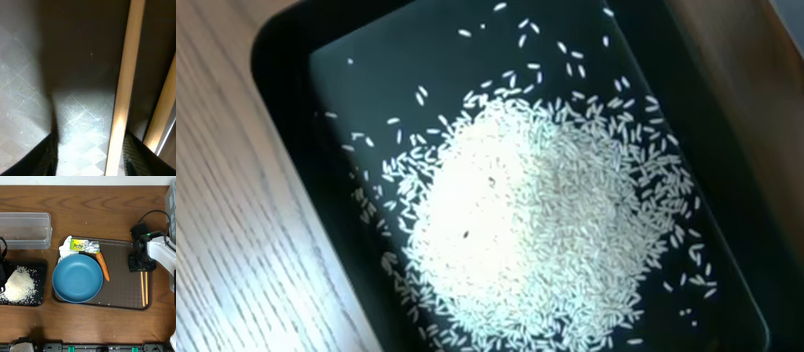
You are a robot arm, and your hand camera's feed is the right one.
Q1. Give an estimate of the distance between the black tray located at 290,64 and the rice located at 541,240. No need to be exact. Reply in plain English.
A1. Going straight from the black tray located at 290,64 to the rice located at 541,240 covers 16 cm.

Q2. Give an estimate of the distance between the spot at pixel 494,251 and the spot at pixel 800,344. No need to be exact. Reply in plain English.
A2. Going straight from the spot at pixel 494,251 to the spot at pixel 800,344 covers 16 cm.

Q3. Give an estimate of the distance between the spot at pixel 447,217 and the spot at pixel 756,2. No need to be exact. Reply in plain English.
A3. Going straight from the spot at pixel 447,217 to the spot at pixel 756,2 covers 19 cm.

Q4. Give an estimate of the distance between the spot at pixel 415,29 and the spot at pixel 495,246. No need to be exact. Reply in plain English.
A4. Going straight from the spot at pixel 415,29 to the spot at pixel 495,246 covers 12 cm.

